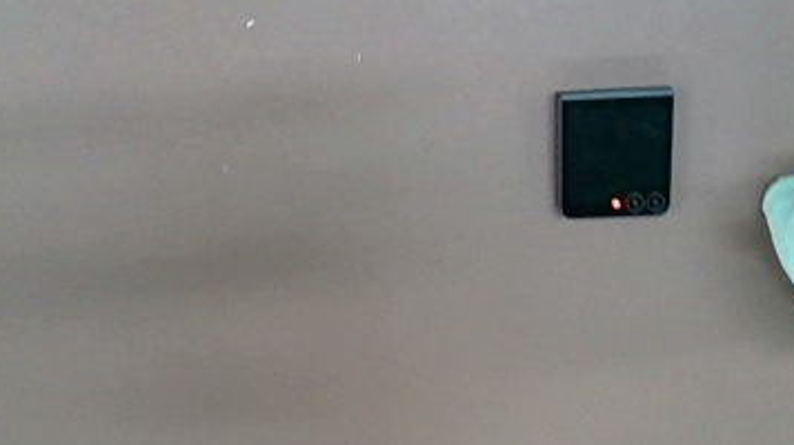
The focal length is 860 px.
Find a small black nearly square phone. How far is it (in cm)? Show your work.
Pixel: (617, 130)
Edges: (614, 90), (614, 214)
Apparent size = 214 - 90 = 124 px
Actual size ≈ 8.2 cm
Depth = focal length × actual size / apparent size = 860 × 8.2 / 124 = 56.9 cm
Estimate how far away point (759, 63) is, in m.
0.54
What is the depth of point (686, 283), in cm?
58.1
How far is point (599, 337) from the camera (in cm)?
59.5
